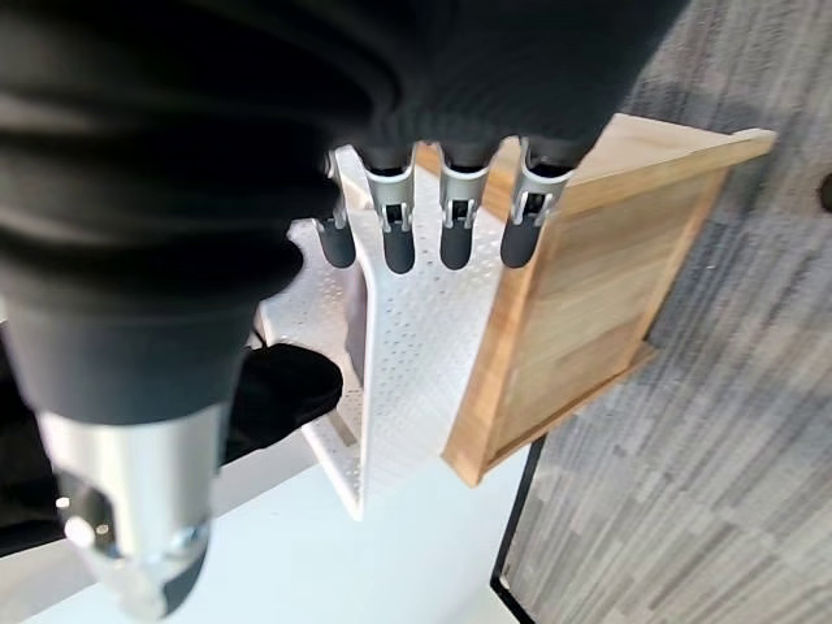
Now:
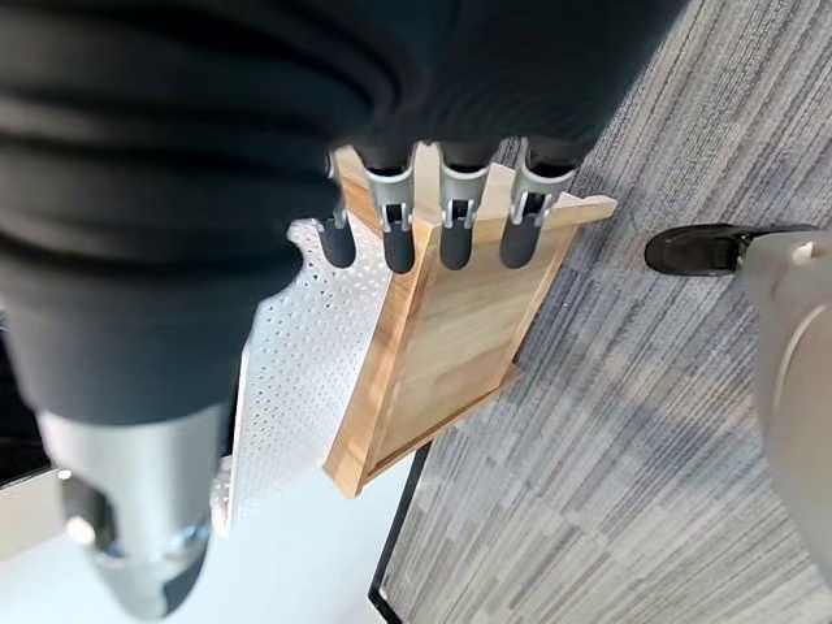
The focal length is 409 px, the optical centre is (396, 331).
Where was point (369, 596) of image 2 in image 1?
[491, 584]
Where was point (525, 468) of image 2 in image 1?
[664, 458]
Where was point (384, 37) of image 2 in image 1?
on the gripper
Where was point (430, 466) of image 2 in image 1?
[549, 454]
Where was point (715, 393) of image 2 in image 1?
out of view
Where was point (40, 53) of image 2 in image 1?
on the gripper
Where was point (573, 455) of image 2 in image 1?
[727, 443]
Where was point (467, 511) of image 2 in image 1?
[594, 503]
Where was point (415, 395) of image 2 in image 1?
[535, 381]
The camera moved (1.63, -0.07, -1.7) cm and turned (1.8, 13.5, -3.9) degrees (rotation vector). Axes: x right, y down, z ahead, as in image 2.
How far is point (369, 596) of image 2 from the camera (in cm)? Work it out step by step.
Match in image 1: (491, 584)
Lens distortion: small
Corrected for the turn = (491, 584) rotated by (-1.8, -13.5, 3.9) degrees = (376, 599)
Shift in x = 376 - 369 = 7 px, too small to triangulate
Estimated depth ≈ 125.6 cm
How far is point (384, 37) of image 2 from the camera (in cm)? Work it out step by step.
Match in image 1: it moves with the camera, so can't triangulate
Estimated depth ≈ 5.5 cm
